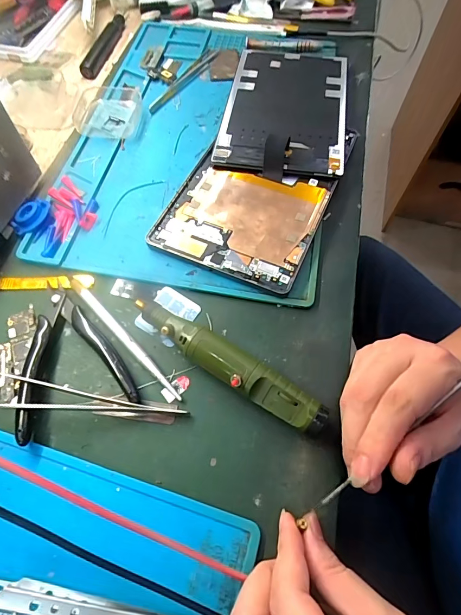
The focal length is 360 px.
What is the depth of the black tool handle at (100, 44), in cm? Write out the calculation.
Edges: (123, 15), (84, 78)
Actual size across the line of sight ≈ 9.3 cm
Size in the image = √((123 − 84)² + (78 − 15)²) = 74 px
Distance = focal length × actual size ÷ size in the image = 360 × 9.3 ÷ 74 = 45.2 cm
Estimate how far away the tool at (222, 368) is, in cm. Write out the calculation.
Edges: (135, 301), (323, 426)
Actual size across the line of sight ≈ 15.6 cm
Size in the image = √((323 − 135)² + (426 − 301)²) = 226 px
Distance = focal length × actual size ÷ size in the image = 360 × 15.6 ÷ 226 = 24.8 cm
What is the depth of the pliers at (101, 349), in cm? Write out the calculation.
Edges: (15, 438), (139, 393)
Actual size across the line of sight ≈ 9.4 cm
Size in the image = √((139 − 15)² + (438 − 393)²) = 132 px
Distance = focal length × actual size ÷ size in the image = 360 × 9.4 ÷ 132 = 25.6 cm
